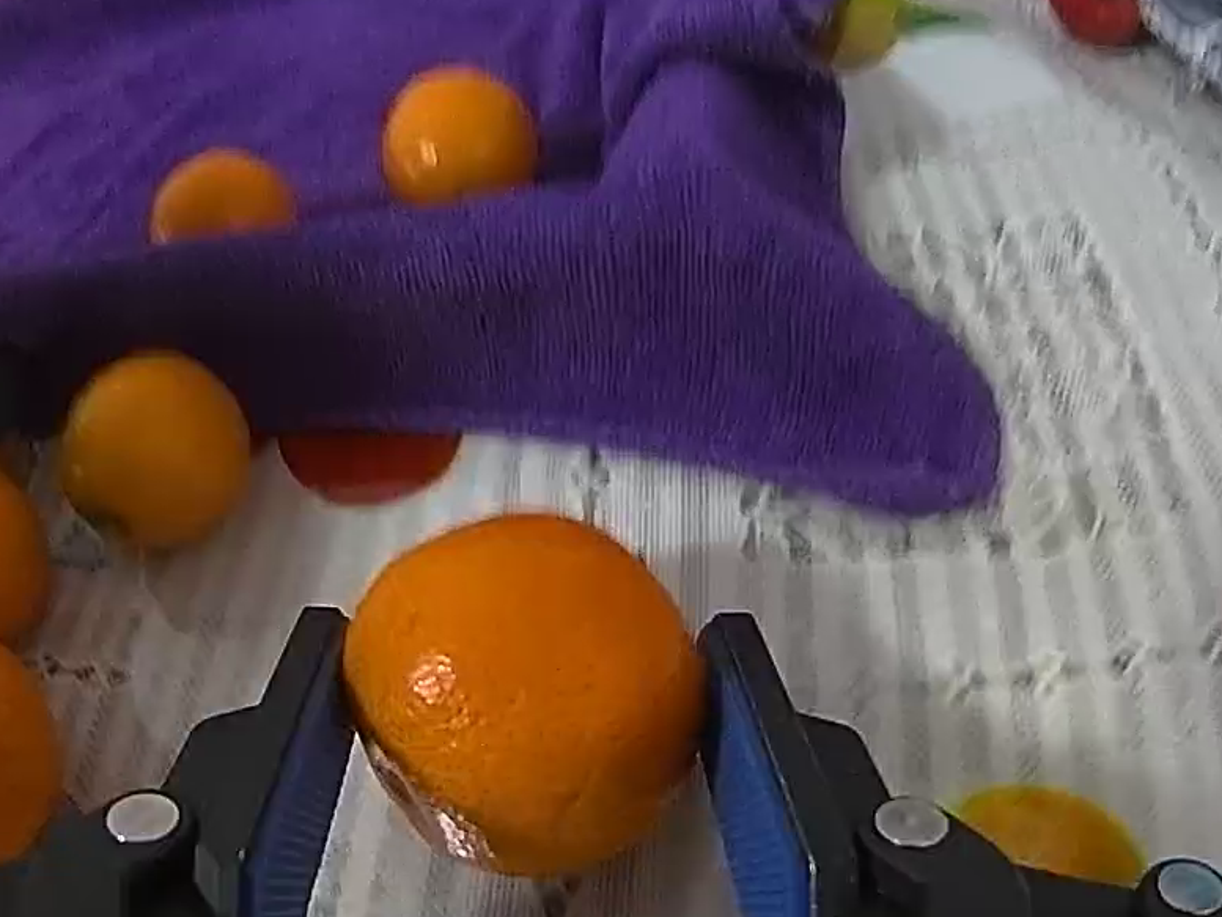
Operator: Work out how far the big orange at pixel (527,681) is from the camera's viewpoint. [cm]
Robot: about 9.9 cm
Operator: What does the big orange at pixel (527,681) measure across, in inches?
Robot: about 1.5 in
